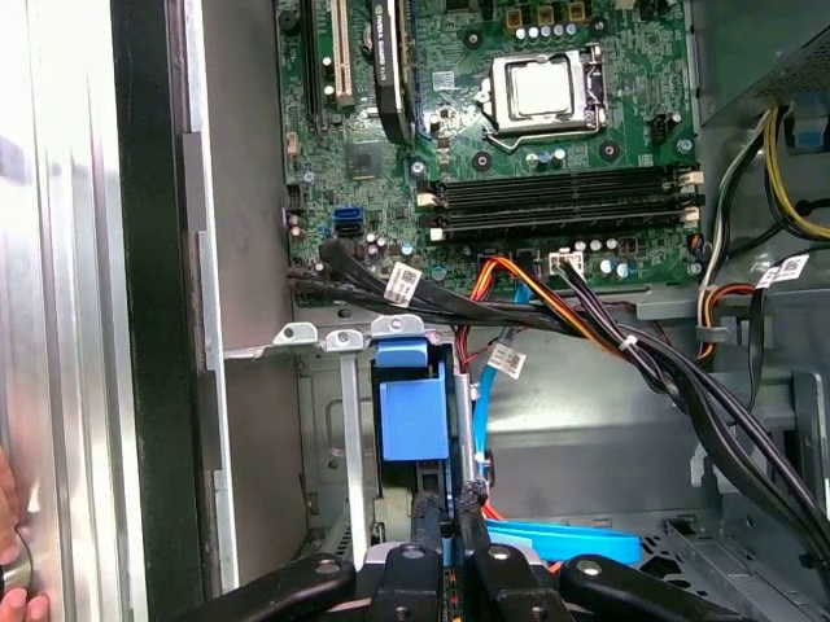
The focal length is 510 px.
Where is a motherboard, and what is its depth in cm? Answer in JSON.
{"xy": [459, 132], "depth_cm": 30.7}
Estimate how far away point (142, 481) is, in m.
0.16
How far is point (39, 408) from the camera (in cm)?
33.9
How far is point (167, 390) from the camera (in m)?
0.15
